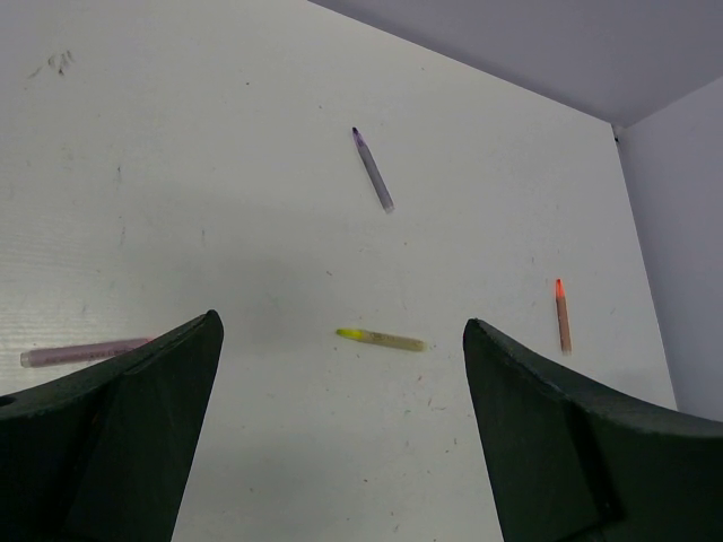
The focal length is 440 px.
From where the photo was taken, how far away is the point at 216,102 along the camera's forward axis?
0.44m

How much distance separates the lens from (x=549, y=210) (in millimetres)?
661

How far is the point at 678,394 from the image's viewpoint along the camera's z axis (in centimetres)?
75.0

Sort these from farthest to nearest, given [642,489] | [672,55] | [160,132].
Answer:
[672,55]
[160,132]
[642,489]

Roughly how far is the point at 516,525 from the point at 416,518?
14.93 inches

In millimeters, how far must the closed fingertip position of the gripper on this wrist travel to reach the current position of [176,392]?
56

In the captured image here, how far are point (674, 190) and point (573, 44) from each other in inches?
13.55

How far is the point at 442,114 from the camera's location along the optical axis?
0.60 m

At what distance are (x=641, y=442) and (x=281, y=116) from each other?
18.53 inches

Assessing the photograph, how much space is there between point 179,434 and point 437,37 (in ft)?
2.07

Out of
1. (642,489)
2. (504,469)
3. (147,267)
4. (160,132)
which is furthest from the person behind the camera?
(160,132)

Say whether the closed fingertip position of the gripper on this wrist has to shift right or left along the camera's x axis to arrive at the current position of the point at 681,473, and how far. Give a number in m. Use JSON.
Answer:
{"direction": "right", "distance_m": 0.044}

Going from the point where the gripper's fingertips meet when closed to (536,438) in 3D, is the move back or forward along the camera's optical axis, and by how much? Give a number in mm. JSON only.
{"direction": "back", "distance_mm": 60}

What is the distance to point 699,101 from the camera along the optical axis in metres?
0.76

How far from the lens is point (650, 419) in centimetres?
6.9

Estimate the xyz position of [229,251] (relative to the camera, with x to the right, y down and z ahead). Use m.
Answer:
(-0.120, -0.021, 0.407)

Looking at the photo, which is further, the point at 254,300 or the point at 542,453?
the point at 254,300

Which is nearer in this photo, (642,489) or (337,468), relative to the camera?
(642,489)

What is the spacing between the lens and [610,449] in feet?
0.21

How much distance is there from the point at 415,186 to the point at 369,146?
0.07m

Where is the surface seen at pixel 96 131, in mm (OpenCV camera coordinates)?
(-225, -122, 374)

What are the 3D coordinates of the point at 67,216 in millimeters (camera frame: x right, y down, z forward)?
(-233, -46, 348)

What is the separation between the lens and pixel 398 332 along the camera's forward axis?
0.47m

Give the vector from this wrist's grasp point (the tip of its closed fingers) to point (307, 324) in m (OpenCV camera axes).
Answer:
(-0.044, 0.031, 0.277)

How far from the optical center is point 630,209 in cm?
78.2

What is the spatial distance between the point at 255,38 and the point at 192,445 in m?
0.47
